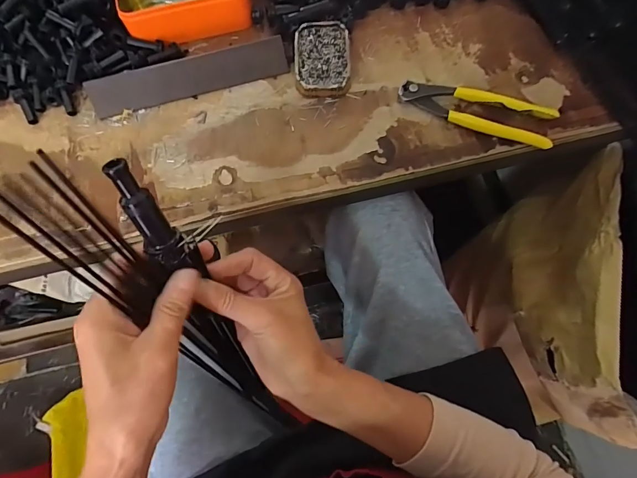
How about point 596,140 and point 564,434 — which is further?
point 564,434

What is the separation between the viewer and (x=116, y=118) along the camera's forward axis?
416 millimetres

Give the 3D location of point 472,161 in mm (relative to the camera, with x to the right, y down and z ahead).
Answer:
(164, -83, 401)

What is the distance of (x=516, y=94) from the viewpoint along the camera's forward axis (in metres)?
0.415

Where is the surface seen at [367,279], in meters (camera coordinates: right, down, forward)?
(0.059, 0.049, 0.450)

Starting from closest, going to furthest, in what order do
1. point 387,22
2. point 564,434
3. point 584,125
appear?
point 584,125
point 387,22
point 564,434

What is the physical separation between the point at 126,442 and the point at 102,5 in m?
0.443

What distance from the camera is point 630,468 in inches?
29.56

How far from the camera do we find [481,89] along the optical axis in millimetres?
416

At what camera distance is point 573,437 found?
89.6 centimetres

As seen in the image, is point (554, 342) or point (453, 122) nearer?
point (453, 122)

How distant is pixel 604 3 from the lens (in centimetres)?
40.8

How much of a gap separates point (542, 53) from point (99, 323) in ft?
1.669

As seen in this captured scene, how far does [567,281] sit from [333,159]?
0.329 meters

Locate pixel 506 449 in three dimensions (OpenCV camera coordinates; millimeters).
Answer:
(169, 188, 336)

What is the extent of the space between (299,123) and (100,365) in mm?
301

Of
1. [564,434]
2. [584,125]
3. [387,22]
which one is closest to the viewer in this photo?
[584,125]

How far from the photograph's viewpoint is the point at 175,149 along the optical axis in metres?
0.408

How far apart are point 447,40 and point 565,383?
1.433ft

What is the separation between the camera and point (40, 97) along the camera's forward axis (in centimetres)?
41.3

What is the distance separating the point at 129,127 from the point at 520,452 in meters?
0.508

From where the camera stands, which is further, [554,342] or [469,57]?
[554,342]

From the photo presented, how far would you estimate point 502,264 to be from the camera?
0.584 meters
